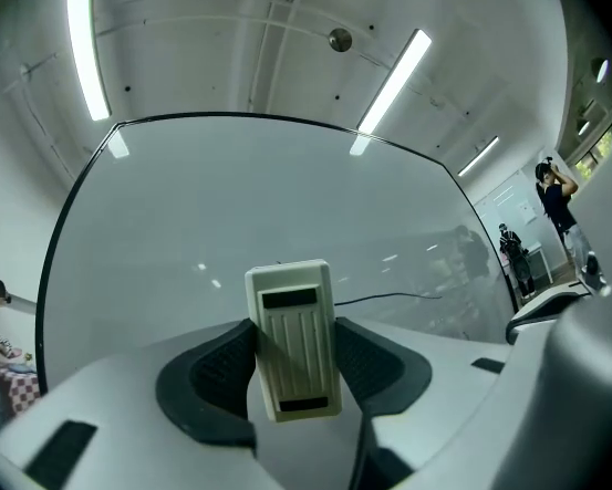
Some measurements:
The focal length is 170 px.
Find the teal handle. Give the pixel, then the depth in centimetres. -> can't see any teal handle
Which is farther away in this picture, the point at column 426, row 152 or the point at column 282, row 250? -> point at column 426, row 152
